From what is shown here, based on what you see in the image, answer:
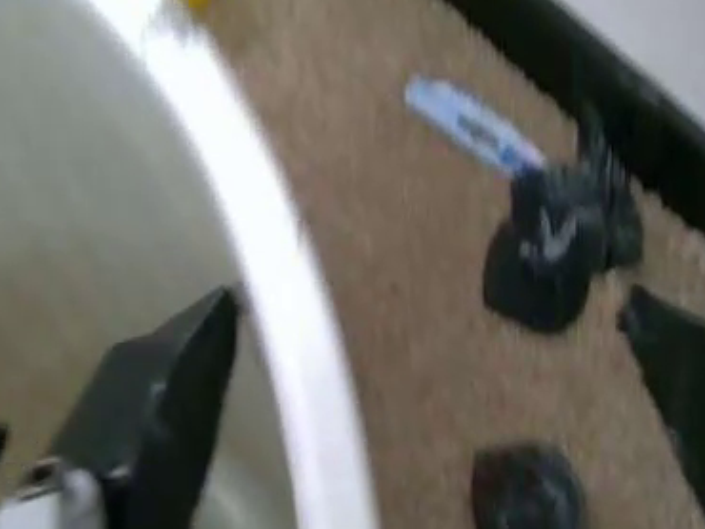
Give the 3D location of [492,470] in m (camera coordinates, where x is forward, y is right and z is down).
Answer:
(0.338, 0.078, 0.086)

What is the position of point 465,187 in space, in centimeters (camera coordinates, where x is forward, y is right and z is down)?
(39.8, 7.2, -3.7)

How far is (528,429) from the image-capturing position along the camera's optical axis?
1.140ft

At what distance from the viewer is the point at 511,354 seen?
36.2 cm

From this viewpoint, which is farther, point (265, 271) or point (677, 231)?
point (677, 231)

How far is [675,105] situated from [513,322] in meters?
0.127

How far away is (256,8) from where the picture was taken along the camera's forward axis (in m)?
0.453

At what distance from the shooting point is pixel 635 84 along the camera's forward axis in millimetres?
357

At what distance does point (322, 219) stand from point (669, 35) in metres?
0.211

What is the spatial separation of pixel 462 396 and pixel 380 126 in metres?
0.147

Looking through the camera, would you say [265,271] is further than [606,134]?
No

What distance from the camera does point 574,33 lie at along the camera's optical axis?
0.375 m

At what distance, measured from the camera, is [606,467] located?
33.5cm

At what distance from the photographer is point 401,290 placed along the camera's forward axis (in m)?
0.380

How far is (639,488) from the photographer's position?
1.079 ft

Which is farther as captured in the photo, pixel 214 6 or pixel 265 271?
pixel 214 6

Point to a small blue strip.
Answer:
[473, 136]
